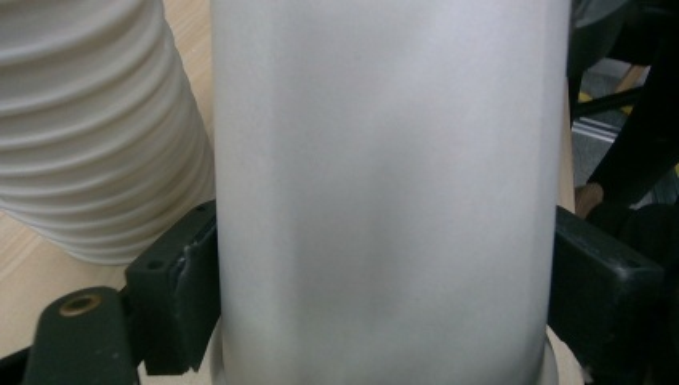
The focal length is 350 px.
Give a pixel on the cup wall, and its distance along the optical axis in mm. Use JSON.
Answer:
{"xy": [385, 193], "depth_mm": 56}

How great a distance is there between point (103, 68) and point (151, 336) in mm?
76

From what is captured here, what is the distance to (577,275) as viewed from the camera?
0.064 metres

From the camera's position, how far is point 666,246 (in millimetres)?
245

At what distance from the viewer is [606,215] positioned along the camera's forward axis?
0.291 metres

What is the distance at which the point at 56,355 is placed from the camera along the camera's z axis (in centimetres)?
4.9

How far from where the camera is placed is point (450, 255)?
0.188 feet

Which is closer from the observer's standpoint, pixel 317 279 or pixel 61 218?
pixel 317 279

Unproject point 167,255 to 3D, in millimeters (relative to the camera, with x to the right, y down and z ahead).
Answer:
(-33, 12, 66)

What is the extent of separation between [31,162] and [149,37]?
0.052 m

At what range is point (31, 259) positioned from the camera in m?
0.163

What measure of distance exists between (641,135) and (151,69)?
459mm

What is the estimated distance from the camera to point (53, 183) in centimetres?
11.4

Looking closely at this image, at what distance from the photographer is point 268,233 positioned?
2.41 inches

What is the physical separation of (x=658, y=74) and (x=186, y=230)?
1.417ft

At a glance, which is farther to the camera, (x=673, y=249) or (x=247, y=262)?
(x=673, y=249)

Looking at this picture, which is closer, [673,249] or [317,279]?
[317,279]

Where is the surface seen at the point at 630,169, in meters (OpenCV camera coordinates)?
(0.334, -0.026, 0.392)
